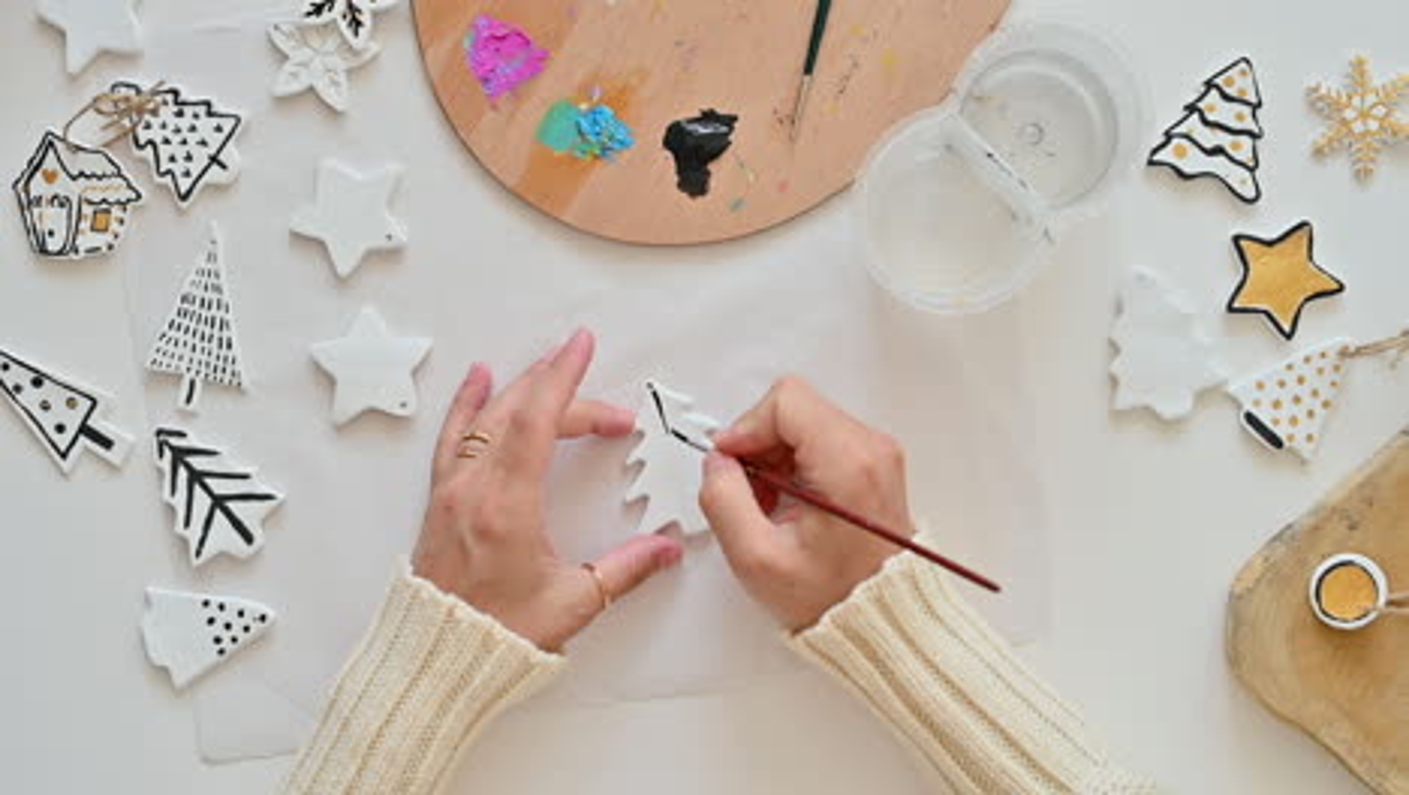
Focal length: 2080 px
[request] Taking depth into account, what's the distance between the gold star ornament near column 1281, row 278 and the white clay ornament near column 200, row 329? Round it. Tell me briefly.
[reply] Somewhere around 47 cm.
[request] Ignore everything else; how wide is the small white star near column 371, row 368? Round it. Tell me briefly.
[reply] About 4 cm, judging by the image.
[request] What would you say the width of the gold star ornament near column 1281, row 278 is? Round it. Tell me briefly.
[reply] About 5 cm.
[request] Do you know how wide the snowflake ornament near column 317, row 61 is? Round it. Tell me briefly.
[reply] Around 4 cm, I'd say.
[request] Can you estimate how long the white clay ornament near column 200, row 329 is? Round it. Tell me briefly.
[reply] around 8 cm
